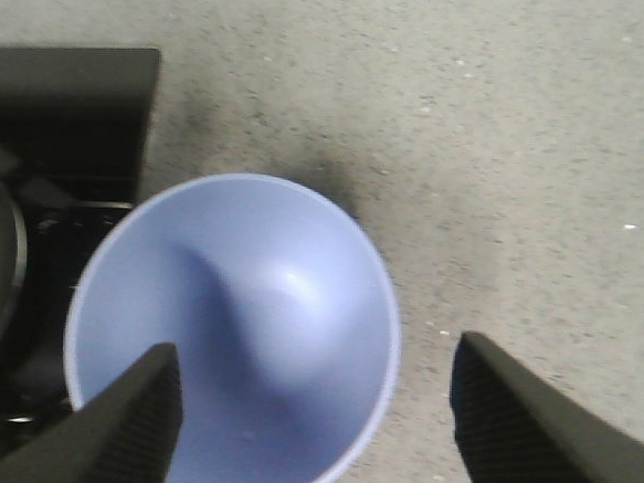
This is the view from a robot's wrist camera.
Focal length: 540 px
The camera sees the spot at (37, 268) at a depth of 332 mm.
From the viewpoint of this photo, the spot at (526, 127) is 335 mm away.
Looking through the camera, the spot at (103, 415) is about 84 mm away.
